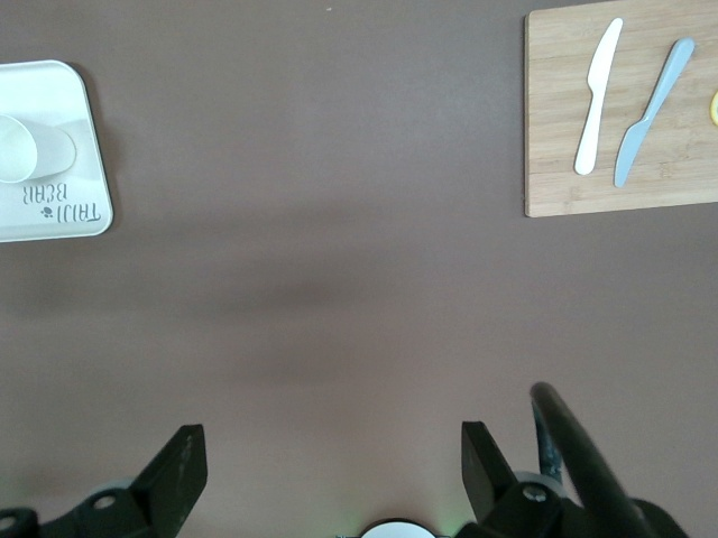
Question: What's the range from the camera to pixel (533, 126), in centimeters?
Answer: 52.4 cm.

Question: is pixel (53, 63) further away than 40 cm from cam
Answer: Yep.

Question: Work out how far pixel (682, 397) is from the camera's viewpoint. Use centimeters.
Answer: 62.1 cm.

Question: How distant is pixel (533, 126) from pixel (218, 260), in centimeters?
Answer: 44.4 cm.

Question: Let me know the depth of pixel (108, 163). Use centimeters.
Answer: 57.0 cm.

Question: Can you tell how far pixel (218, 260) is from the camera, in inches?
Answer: 23.6 in.

